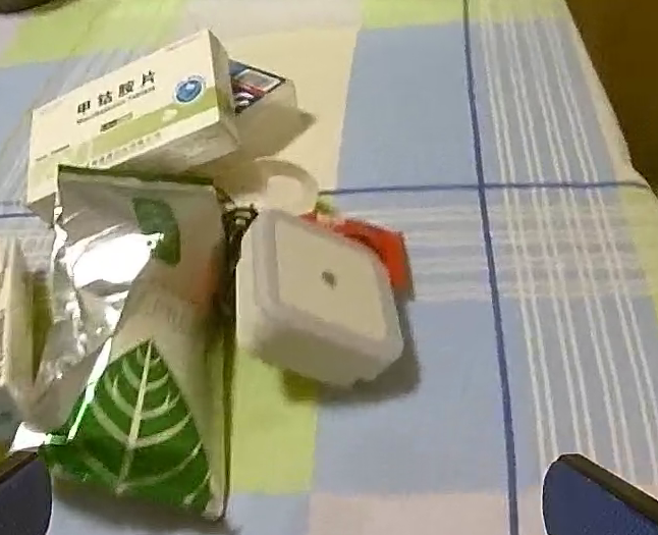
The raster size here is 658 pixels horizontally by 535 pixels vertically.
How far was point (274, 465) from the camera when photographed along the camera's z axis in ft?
0.946

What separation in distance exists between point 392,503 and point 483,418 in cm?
5.1

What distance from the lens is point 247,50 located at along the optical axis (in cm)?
51.3

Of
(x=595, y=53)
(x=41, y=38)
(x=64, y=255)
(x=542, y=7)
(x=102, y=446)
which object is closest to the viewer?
(x=102, y=446)

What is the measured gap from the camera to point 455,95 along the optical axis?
449 mm

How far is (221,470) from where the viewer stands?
281mm

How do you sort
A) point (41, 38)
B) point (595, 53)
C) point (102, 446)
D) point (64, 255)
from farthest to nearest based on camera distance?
point (595, 53) > point (41, 38) > point (64, 255) > point (102, 446)

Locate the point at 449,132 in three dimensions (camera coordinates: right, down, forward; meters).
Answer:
(0.068, -0.076, 0.423)

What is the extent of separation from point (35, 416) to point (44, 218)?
165mm

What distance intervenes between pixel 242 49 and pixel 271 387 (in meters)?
0.285

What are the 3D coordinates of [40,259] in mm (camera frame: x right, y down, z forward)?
(-155, -5, 391)

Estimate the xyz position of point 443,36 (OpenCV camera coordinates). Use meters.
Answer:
(0.079, -0.157, 0.499)

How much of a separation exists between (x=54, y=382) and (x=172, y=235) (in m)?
0.085

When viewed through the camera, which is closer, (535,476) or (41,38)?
(535,476)

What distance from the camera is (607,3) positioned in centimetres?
77.7

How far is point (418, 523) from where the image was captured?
264mm

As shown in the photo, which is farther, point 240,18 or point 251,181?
point 240,18

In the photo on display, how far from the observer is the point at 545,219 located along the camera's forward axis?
368mm

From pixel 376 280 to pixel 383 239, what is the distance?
4.1 centimetres

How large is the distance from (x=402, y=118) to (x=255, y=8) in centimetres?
18.9

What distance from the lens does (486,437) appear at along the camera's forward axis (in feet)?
0.941

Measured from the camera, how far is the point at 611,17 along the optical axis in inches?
31.07

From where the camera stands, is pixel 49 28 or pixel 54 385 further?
pixel 49 28
